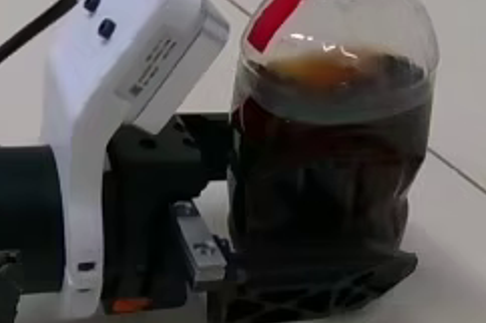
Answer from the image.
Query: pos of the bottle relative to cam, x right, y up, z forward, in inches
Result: (1.6, 1.5, 9.2)
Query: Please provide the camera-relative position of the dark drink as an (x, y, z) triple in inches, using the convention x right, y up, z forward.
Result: (1.6, 0.9, 9.4)
